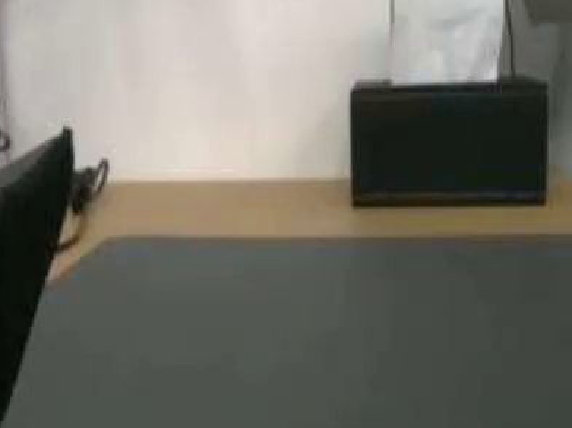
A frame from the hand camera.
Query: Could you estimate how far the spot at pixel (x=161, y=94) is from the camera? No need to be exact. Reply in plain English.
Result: Around 95 centimetres.
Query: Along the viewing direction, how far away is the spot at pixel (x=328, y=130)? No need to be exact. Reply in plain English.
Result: Looks like 92 centimetres.
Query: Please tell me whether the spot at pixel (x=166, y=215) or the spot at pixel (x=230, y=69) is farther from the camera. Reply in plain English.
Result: The spot at pixel (x=230, y=69) sits farther back.
